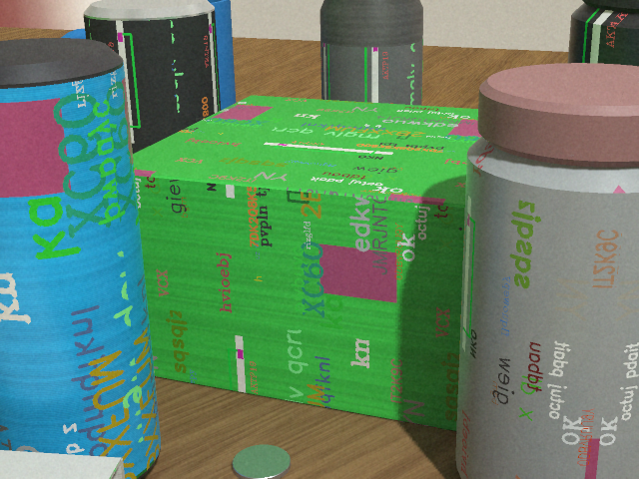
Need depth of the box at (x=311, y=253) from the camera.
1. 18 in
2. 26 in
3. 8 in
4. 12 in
4
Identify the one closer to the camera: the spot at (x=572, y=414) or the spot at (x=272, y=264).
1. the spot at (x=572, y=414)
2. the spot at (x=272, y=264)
1
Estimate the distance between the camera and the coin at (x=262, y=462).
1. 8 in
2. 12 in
2
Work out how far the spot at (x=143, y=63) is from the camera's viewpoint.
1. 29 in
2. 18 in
2
